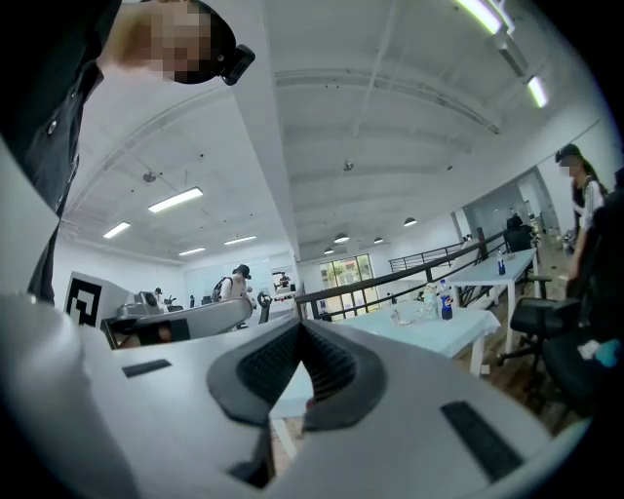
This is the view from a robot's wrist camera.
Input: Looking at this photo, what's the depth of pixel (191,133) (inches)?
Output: 64.3 in
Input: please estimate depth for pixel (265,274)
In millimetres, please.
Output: 5598 mm
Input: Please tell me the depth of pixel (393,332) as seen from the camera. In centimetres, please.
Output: 72.8 cm
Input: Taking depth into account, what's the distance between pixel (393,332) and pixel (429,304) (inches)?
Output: 10.8 in
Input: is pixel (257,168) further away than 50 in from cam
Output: yes
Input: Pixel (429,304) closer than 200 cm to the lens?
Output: yes
